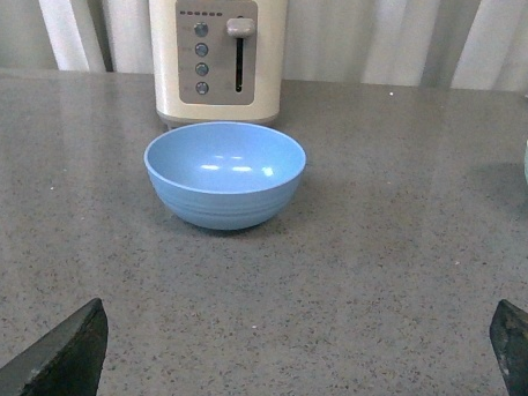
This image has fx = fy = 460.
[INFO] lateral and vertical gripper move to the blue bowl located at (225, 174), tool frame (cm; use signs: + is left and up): [3.4, -12.5]
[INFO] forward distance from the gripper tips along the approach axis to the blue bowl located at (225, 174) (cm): 34.8
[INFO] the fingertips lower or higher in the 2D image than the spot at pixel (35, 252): lower
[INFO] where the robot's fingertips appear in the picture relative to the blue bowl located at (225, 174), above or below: below
